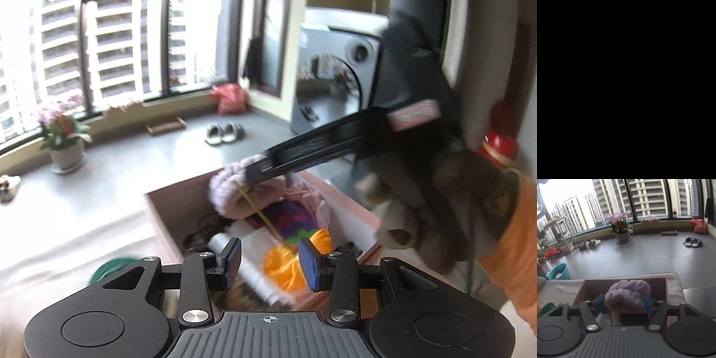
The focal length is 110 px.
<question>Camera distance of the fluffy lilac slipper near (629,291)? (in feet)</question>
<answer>Roughly 0.6 ft.</answer>
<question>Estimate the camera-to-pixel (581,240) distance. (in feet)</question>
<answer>Roughly 7.2 ft.</answer>
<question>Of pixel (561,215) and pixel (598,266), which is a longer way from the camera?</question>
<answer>Pixel (561,215).</answer>
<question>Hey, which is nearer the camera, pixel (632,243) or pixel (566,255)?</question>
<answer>Pixel (632,243).</answer>
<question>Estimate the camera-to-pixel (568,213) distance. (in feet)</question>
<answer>Roughly 6.3 ft.</answer>
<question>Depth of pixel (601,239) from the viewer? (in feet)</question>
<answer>Roughly 7.0 ft.</answer>
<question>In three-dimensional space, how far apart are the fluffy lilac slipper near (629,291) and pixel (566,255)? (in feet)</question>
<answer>Roughly 7.6 ft.</answer>
